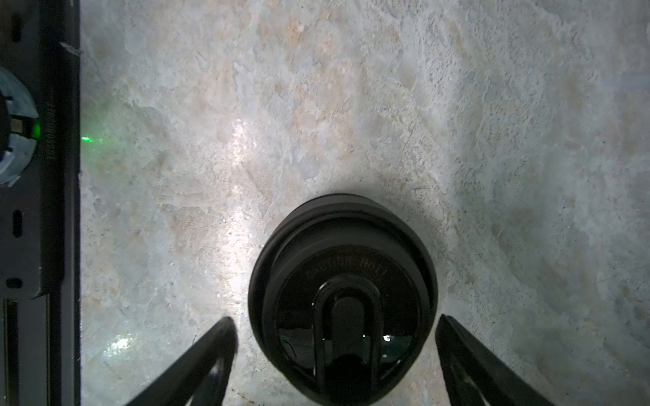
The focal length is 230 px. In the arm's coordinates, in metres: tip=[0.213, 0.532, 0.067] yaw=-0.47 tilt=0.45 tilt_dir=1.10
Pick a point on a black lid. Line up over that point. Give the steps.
Black lid: pixel (343, 298)
Where the gripper would land: (331, 327)
Gap right in the image ≈ 0.005 m
Gap up in the image ≈ 0.013 m
Image right, in the arm's axes = (cos(yaw), sin(yaw)) = (cos(-0.47), sin(-0.47)) = (0.892, -0.453)
Image up, in the arm's axes = (-sin(yaw), cos(yaw)) = (0.453, 0.892)
Move = gap right * image right + gap up * image up = 0.005 * (0.892, -0.453) + 0.013 * (0.453, 0.892) = (0.010, 0.009) m
New position = tip + move = (0.213, 0.532) + (0.010, 0.009) = (0.223, 0.541) m
Distance to move = sqrt(0.010^2 + 0.009^2) = 0.013 m
Lined up to begin with (within 0.02 m)? 0.013 < 0.02, so yes
